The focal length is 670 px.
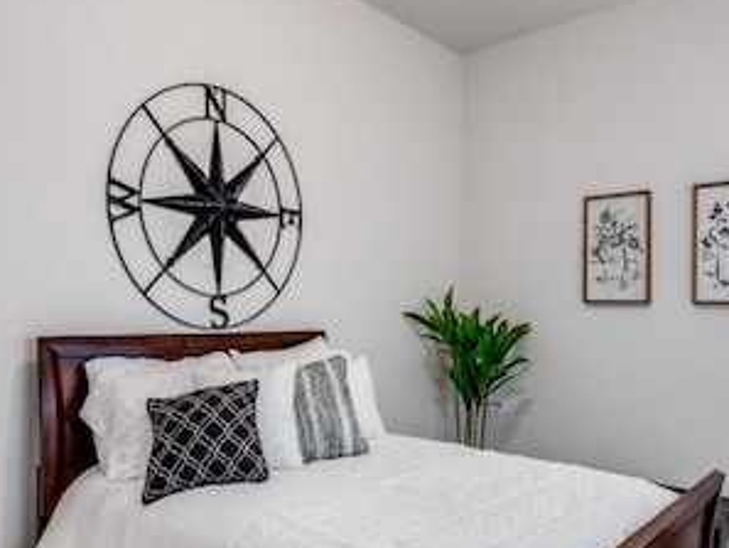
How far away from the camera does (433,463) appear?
7.49ft

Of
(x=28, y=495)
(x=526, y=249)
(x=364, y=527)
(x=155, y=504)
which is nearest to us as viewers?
(x=364, y=527)

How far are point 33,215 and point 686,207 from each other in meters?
2.86

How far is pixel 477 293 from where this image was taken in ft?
13.3

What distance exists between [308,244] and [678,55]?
2067 mm

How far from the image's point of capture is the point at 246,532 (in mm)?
1641

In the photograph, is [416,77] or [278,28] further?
[416,77]

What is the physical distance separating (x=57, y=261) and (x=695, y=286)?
2.80 metres

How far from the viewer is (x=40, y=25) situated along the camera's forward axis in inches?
95.2

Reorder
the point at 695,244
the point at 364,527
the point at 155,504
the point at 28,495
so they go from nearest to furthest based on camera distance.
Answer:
the point at 364,527, the point at 155,504, the point at 28,495, the point at 695,244

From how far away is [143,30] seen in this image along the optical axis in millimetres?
2697

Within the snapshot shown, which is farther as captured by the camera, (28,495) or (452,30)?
(452,30)

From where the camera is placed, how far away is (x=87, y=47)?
8.31 ft

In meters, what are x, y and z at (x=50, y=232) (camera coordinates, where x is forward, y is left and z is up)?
(2.42, 1.09, 0.14)

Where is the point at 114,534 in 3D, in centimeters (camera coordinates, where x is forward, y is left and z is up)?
(194, 71, -75)

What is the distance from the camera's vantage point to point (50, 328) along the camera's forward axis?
240 cm

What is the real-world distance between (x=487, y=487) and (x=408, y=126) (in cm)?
241

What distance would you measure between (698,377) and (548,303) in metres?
0.88

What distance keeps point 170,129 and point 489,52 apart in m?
2.20

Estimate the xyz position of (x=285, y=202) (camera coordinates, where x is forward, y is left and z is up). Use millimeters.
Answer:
(3182, 357, 327)

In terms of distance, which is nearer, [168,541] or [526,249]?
[168,541]

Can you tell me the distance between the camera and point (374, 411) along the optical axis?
274cm

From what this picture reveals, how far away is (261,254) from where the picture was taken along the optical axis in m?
3.08
